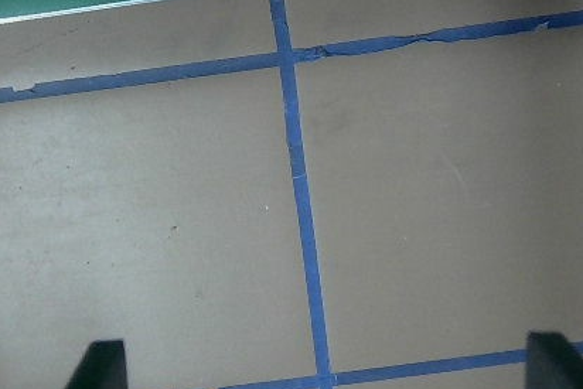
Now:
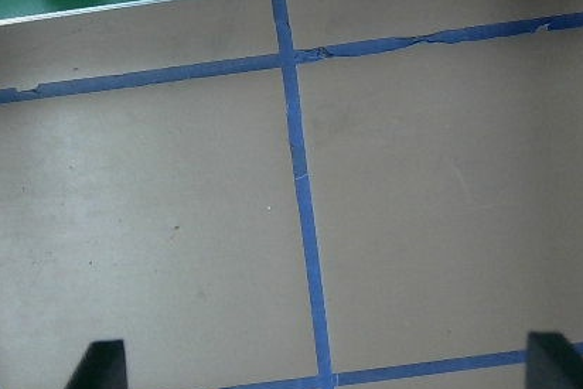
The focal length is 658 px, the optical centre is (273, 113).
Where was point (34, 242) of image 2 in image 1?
[32, 242]
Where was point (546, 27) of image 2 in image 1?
[546, 25]
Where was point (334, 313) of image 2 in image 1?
[333, 313]
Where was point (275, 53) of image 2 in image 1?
[273, 51]
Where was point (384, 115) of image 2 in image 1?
[382, 114]
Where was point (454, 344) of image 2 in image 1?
[453, 344]
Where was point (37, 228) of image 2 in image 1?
[34, 228]
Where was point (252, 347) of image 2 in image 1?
[250, 347]
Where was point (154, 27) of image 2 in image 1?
[152, 26]
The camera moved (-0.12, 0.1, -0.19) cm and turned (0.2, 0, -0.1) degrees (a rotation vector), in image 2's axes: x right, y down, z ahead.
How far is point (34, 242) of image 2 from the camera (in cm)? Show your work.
In image 1: (32, 242)
Lens distortion: small
With the camera's turn undone = (32, 242) rotated by (-0.2, 0, 0.1) degrees = (32, 244)
Disparity in x = 32 − 34 = -2 px, too small to triangulate
Depth ≈ 47.1 cm
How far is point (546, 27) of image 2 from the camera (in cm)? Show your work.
In image 1: (546, 25)
Lens distortion: small
With the camera's turn undone = (546, 25) rotated by (-0.2, 0, 0.1) degrees = (546, 28)
Disparity in y = 28 − 27 = 1 px, too small to triangulate
Depth ≈ 45.4 cm
